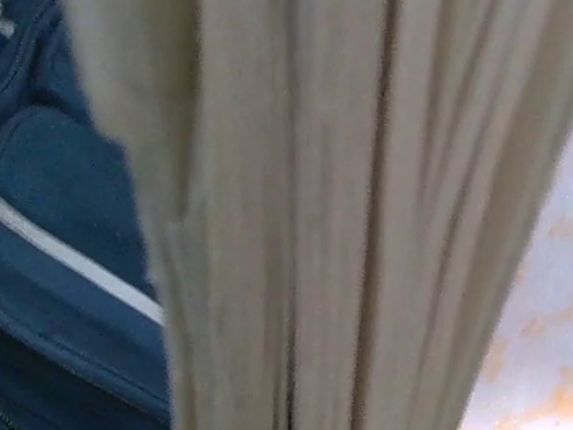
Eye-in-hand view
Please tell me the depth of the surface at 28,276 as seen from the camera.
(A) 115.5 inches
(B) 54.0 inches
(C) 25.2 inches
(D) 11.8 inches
(D) 11.8 inches

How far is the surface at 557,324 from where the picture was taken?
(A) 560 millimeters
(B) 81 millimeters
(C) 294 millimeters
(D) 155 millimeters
(A) 560 millimeters

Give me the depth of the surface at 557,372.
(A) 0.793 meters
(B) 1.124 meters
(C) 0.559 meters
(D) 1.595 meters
(C) 0.559 meters

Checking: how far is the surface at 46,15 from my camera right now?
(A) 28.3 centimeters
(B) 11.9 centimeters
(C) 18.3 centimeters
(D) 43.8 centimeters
(D) 43.8 centimeters

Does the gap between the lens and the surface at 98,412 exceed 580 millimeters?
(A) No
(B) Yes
(A) No

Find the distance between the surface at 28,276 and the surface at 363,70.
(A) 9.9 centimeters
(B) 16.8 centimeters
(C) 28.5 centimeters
(C) 28.5 centimeters

